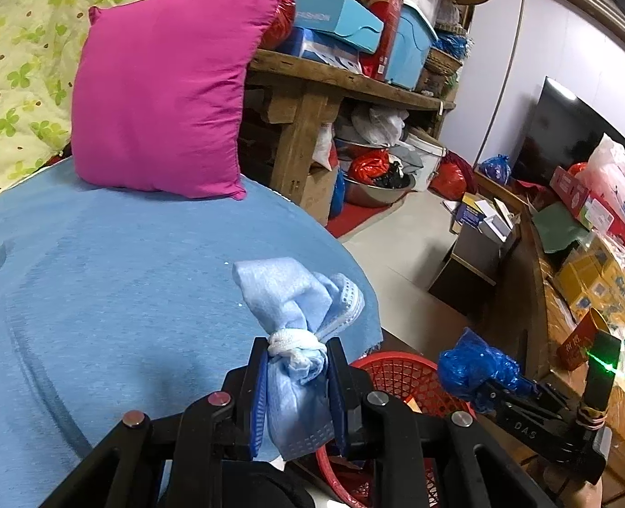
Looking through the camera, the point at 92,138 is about 33 centimeters away.
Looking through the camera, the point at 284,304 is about 12 centimeters away.
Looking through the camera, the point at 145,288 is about 28 centimeters away.
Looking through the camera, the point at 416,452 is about 5 centimeters away.
